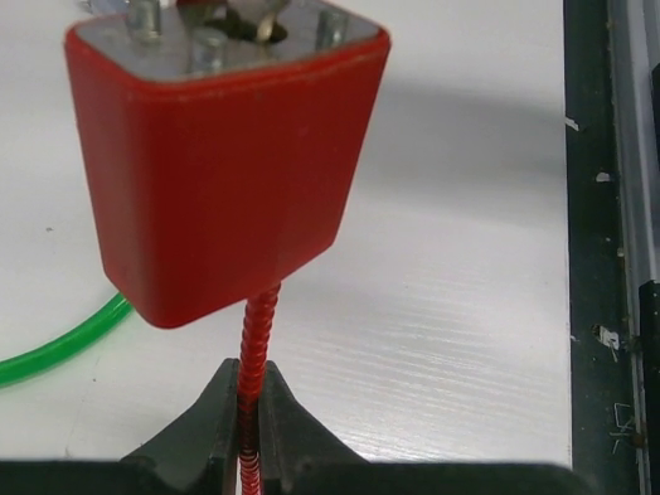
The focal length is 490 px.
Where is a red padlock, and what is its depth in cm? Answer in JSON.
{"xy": [222, 126], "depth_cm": 6.5}
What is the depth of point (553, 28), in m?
0.342
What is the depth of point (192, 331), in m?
0.257
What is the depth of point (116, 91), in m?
0.060
